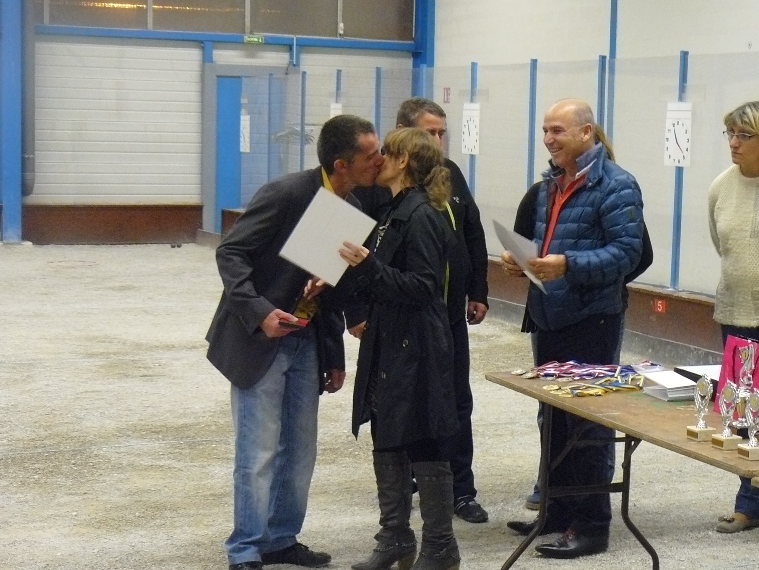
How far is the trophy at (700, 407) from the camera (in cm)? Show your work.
Edges: (708, 378), (696, 440)
Physical size ≈ 17.9 cm
Apparent size = √((708 - 696)² + (440 - 378)²) = 63 px
Focal length ≈ 1600 px
Distance from the camera = focal length · physical size / apparent size = 1600 · 17.9 / 63 = 454.6 cm
